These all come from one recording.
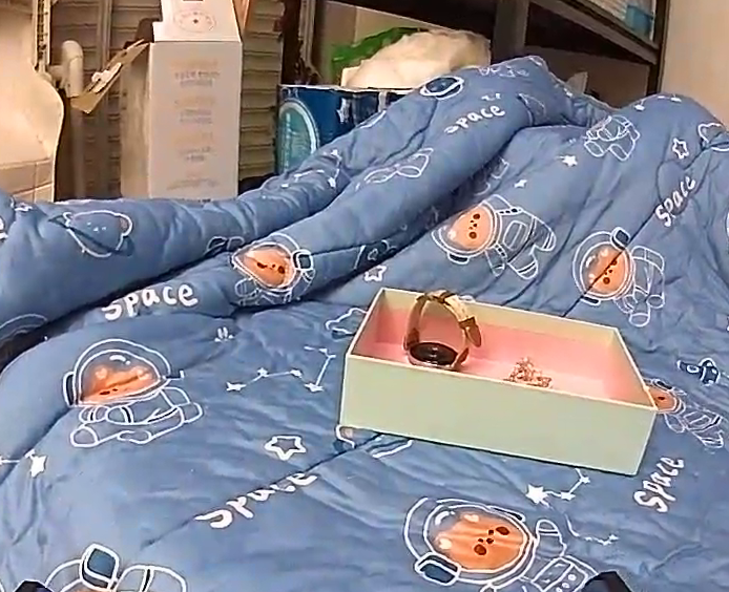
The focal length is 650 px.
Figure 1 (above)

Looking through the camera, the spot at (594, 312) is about 60.2 cm away.
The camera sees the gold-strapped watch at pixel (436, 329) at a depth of 52.8 cm.
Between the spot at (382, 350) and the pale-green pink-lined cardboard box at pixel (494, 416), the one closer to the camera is the pale-green pink-lined cardboard box at pixel (494, 416).
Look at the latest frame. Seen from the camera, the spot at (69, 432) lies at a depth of 33.5 cm.
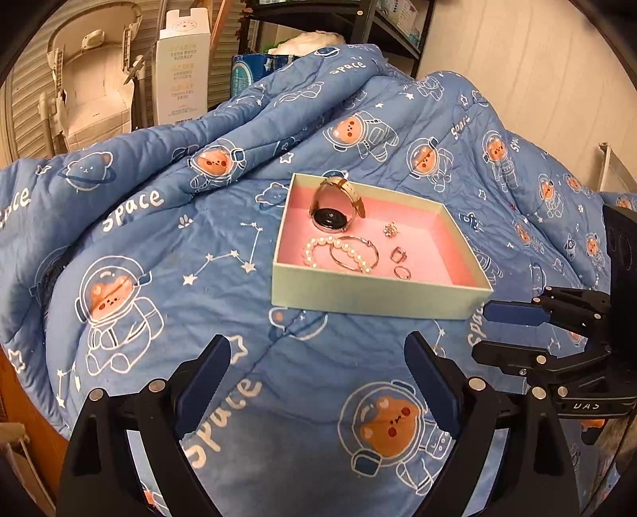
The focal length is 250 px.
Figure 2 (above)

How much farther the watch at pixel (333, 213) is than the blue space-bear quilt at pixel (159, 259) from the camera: 9.6 cm.
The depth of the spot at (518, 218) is 41.4 cm.
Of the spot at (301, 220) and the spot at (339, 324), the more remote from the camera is the spot at (301, 220).
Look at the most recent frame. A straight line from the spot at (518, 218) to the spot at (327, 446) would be 58.7 cm long.
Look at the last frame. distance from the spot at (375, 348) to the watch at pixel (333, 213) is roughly 16.5 cm
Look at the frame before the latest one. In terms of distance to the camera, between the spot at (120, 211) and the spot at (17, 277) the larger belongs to the spot at (120, 211).
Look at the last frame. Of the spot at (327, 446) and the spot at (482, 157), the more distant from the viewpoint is the spot at (482, 157).
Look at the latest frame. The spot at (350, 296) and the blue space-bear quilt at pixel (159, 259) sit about 17.1 cm from each other.
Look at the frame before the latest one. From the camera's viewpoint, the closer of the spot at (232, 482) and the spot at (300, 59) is the spot at (232, 482).
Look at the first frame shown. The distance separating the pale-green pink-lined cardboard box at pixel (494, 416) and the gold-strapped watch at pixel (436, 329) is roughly 15.2 cm.
